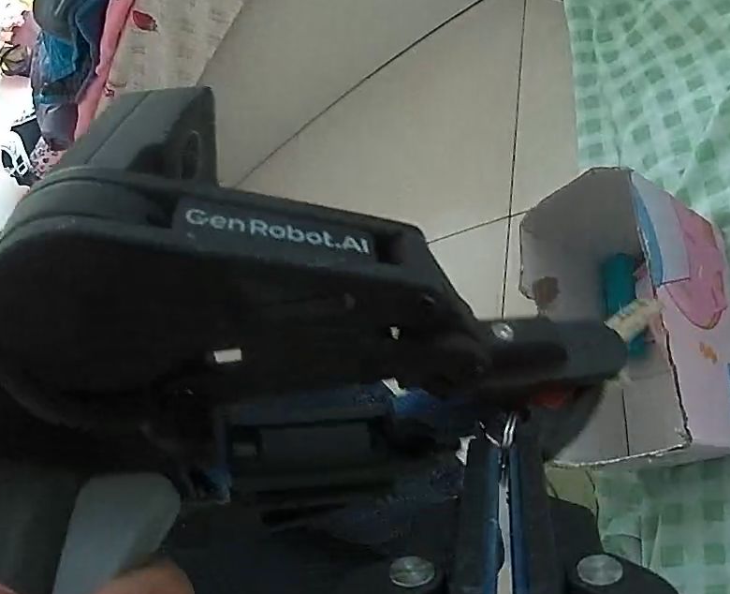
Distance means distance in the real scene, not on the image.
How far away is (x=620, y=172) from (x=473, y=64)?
42.7 centimetres

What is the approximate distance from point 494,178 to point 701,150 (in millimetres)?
241

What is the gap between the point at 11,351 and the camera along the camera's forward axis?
3.38 inches

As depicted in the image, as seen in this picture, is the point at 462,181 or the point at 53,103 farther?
the point at 53,103

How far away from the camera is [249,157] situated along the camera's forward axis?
4.077ft

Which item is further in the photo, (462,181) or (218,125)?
(218,125)

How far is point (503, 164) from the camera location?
56.2 centimetres

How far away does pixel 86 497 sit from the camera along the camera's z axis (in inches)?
3.77

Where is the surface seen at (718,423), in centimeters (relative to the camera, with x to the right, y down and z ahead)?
(18.0, 6.7, 25.2)

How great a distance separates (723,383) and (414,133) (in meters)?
0.55

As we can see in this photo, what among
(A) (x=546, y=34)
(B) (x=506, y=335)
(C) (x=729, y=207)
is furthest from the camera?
(A) (x=546, y=34)

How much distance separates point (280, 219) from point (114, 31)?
954 millimetres

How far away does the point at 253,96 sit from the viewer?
39.62 inches

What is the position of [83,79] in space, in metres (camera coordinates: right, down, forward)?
(-0.599, -0.434, 1.024)

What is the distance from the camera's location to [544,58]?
557 millimetres

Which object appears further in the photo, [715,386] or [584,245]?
[584,245]

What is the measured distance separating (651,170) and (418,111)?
0.41m

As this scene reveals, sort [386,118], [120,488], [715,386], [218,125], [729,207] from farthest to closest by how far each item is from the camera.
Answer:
1. [218,125]
2. [386,118]
3. [729,207]
4. [715,386]
5. [120,488]

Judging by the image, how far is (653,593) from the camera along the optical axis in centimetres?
6.4

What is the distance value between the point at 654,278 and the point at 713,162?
6.30 inches

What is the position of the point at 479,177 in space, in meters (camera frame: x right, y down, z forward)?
(0.118, -0.126, 0.589)

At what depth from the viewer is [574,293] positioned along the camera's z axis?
366 mm

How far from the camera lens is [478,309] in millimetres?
532
